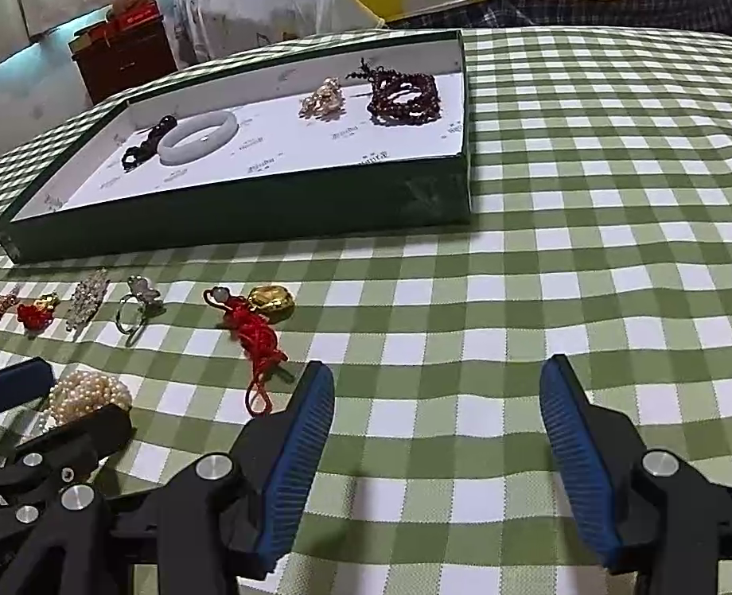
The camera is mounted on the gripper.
Question: Is pixel (402, 4) further back in the scene than pixel (437, 348)?
Answer: yes

Question: Find the distance between pixel (402, 4) and pixel (263, 324).
Answer: 576 millimetres

Question: Depth reading at pixel (263, 324)?
Answer: 185 millimetres

